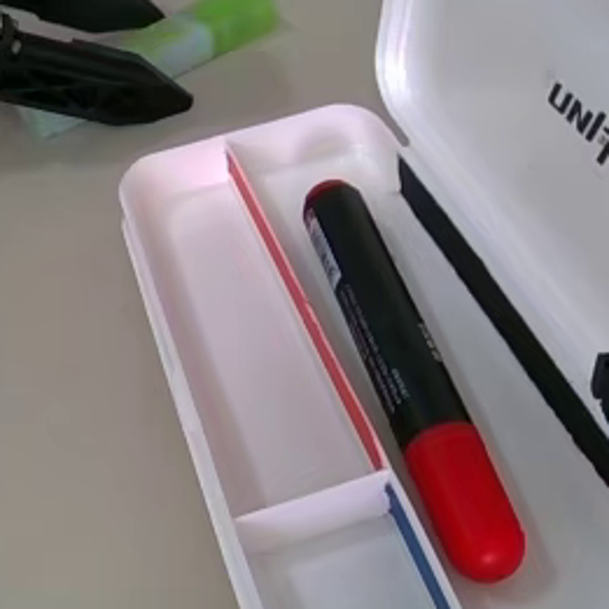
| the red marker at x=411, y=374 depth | 22.1cm |
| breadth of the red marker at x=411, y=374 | 1.7cm |
